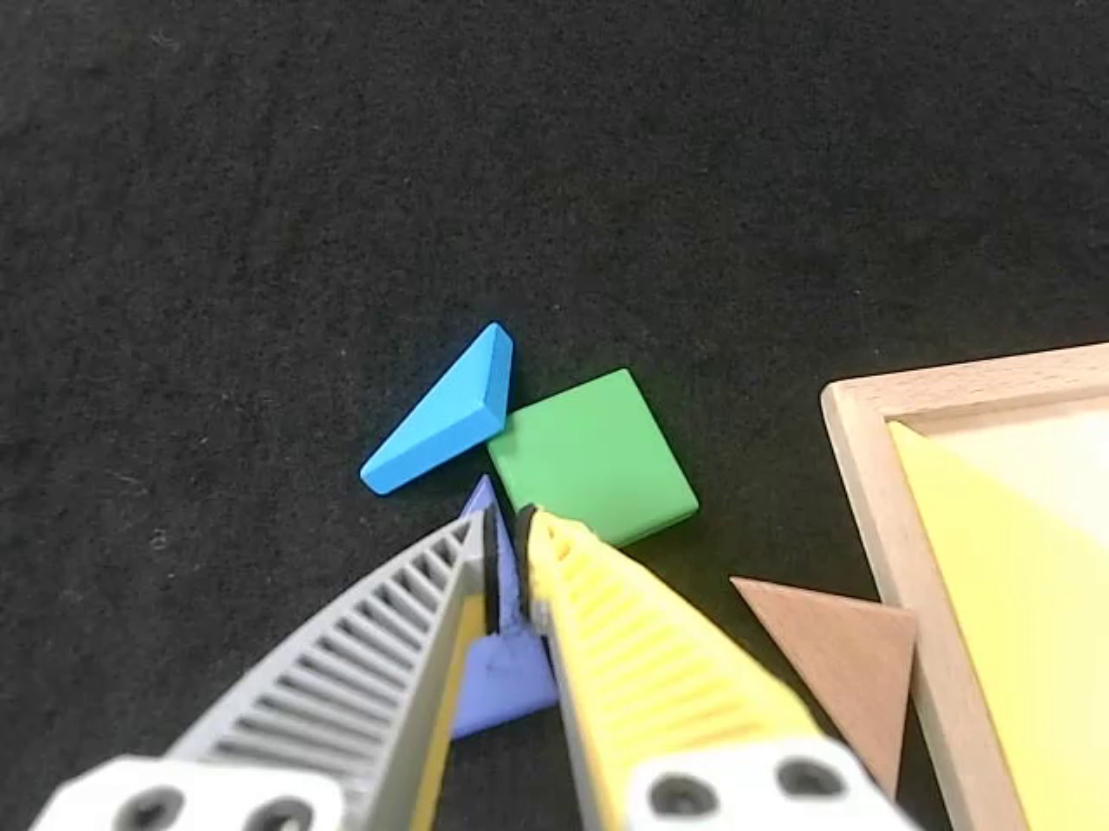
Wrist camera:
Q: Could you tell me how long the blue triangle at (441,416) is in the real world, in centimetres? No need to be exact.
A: 4 cm
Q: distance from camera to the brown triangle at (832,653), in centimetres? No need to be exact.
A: 16 cm
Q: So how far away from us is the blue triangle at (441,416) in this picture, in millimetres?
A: 165 mm
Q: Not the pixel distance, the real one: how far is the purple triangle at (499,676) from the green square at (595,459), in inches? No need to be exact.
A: 2 in
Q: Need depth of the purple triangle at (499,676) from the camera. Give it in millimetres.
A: 149 mm
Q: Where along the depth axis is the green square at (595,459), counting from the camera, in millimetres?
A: 167 mm
